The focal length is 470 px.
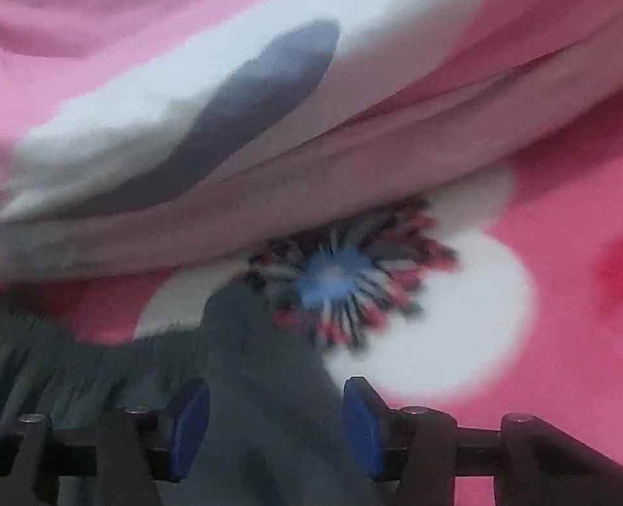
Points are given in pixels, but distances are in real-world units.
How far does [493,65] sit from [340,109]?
9.6 centimetres

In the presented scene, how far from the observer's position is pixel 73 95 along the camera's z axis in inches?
8.44

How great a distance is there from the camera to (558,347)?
0.192m

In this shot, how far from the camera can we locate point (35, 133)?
221 millimetres

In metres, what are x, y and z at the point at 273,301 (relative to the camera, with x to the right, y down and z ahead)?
(-0.021, 0.027, 0.260)

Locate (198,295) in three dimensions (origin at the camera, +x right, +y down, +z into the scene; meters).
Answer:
(-0.069, 0.026, 0.290)

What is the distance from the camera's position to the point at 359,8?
7.71 inches

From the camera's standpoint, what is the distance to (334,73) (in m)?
0.221

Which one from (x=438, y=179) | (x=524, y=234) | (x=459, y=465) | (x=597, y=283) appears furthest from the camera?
(x=438, y=179)

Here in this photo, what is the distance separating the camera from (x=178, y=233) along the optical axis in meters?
0.303

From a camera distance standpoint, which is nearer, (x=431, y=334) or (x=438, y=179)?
(x=431, y=334)

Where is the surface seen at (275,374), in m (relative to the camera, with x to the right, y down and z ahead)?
(-0.014, 0.047, 0.183)

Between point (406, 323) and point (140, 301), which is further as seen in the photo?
point (140, 301)

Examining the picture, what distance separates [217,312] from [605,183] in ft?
0.771

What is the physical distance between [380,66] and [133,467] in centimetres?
21.3

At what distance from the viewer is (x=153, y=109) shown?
0.214 m

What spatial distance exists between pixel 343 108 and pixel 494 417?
6.59 inches

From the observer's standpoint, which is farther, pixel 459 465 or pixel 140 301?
pixel 140 301

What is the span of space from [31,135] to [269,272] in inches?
6.19

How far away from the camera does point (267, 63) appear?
0.681 ft

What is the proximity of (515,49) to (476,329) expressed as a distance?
16.1 cm

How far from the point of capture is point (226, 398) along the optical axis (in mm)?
181

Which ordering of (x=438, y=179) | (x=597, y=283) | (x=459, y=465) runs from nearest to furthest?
(x=459, y=465), (x=597, y=283), (x=438, y=179)
